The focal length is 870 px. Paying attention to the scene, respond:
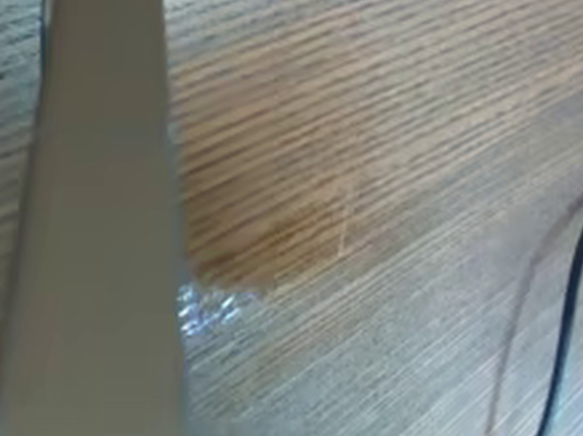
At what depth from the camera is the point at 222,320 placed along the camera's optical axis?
174 millimetres

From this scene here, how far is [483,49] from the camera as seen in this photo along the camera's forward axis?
229 millimetres

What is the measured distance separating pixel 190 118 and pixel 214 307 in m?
0.041

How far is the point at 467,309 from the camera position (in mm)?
271

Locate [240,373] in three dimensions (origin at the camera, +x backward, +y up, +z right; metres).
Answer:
(-0.185, -0.033, -0.011)

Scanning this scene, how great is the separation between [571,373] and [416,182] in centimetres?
18.6

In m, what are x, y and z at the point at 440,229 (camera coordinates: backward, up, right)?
(-0.241, -0.003, 0.037)

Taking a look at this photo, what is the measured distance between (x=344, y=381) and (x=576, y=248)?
5.59 inches

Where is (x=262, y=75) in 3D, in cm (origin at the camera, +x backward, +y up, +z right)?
(-16.1, 2.6, -0.6)

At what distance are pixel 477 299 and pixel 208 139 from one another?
145 millimetres

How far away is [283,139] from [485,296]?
0.420ft

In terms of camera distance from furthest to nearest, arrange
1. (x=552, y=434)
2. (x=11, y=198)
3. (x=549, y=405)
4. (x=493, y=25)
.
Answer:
(x=552, y=434), (x=549, y=405), (x=493, y=25), (x=11, y=198)

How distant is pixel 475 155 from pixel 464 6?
0.045m

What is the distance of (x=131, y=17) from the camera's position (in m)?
0.084

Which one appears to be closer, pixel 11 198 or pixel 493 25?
pixel 11 198

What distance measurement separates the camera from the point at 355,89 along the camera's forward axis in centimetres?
18.7

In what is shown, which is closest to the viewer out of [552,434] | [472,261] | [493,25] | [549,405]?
[493,25]

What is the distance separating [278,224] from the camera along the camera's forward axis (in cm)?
18.0

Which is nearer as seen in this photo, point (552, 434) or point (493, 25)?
point (493, 25)

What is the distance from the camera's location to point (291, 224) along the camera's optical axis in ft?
0.604

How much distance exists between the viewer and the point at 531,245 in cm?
29.7

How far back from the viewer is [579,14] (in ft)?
0.890
